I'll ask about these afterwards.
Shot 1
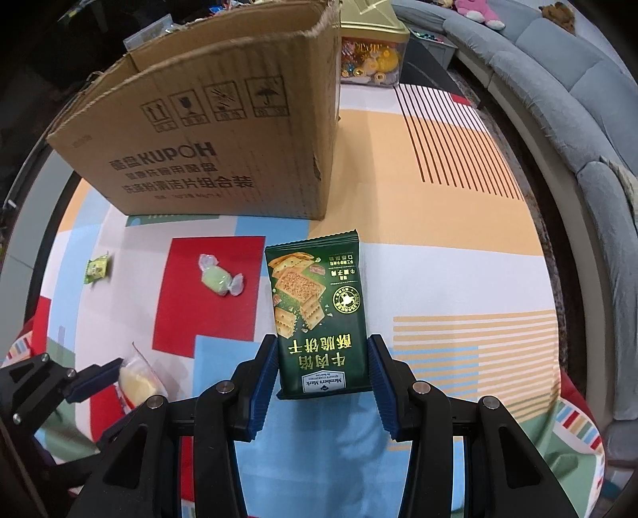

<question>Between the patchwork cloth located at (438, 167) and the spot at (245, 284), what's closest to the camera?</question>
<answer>spot at (245, 284)</answer>
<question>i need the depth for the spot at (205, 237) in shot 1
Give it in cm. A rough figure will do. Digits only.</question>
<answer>20</answer>
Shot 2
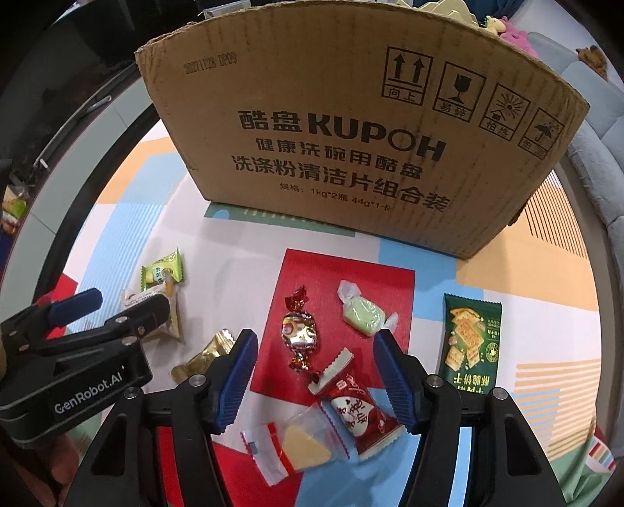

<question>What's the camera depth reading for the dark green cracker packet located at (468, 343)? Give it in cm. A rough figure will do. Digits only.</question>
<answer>13</answer>
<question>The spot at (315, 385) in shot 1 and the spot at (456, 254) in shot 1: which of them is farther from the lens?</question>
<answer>spot at (456, 254) in shot 1</answer>
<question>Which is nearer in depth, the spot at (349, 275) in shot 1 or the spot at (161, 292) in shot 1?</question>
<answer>spot at (349, 275) in shot 1</answer>
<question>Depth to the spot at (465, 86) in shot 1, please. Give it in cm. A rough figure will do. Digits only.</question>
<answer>95</answer>
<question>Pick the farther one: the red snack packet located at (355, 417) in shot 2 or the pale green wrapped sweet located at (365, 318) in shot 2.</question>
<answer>pale green wrapped sweet</answer>
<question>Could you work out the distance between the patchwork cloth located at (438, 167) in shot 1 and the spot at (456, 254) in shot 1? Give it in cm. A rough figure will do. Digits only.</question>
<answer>10</answer>
